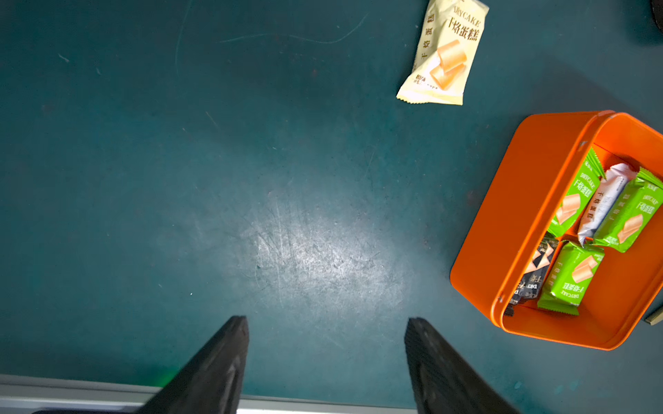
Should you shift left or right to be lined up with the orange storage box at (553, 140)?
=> Right.
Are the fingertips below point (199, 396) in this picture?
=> No.
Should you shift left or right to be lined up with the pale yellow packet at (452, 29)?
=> Right.
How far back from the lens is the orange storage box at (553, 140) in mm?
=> 187 mm.
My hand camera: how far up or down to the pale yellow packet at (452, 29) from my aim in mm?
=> Up: 116 mm.
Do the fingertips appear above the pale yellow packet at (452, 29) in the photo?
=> No.
